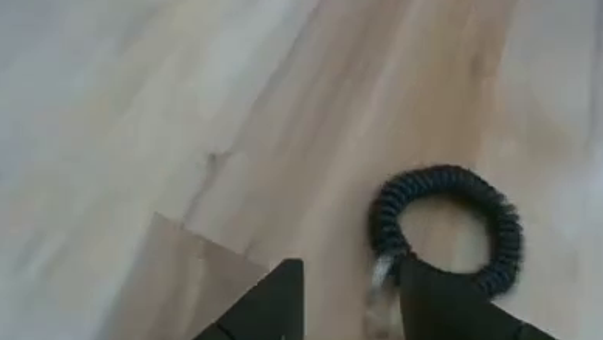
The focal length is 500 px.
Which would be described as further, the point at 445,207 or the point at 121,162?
the point at 445,207

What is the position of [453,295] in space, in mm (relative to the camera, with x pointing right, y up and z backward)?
(26, -22, -85)

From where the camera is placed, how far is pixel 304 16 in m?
0.191

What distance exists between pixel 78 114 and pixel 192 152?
34mm

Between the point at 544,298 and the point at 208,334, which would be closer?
the point at 208,334

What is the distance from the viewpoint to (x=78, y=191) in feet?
0.431

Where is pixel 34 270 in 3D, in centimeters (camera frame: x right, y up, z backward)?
(-6.3, -2.4, -11.8)

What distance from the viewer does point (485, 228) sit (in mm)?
162

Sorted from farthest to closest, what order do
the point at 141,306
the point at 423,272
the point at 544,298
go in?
the point at 544,298, the point at 141,306, the point at 423,272

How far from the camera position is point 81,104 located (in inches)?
5.72

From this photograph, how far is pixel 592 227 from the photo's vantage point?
17.7 centimetres

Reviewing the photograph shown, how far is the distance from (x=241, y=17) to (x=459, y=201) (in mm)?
99

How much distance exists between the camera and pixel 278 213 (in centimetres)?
14.5

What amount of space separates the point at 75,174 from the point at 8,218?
0.75 inches

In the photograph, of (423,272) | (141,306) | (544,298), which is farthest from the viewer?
(544,298)

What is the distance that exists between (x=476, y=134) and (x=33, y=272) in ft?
0.488

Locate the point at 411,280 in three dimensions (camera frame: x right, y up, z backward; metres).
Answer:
(0.021, -0.021, -0.096)

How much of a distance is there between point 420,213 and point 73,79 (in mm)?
112

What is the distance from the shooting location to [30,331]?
0.365ft

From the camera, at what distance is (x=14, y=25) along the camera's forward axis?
0.153 meters

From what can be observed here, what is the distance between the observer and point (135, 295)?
0.121 meters

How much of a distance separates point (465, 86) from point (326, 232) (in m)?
0.092
